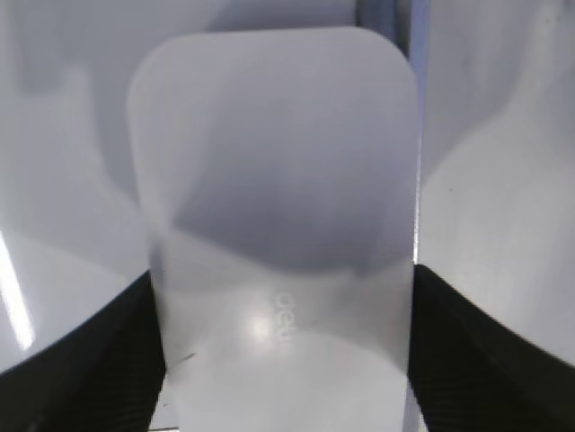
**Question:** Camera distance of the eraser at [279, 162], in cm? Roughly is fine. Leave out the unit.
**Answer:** 9

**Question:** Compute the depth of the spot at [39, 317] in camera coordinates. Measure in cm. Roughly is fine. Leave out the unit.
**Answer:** 14

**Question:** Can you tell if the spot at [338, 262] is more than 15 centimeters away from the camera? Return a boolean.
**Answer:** false

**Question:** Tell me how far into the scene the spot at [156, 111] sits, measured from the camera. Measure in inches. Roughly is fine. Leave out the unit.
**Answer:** 4

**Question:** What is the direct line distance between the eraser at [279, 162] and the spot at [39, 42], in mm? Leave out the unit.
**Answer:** 72

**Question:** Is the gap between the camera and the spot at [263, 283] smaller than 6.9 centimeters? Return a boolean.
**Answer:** false

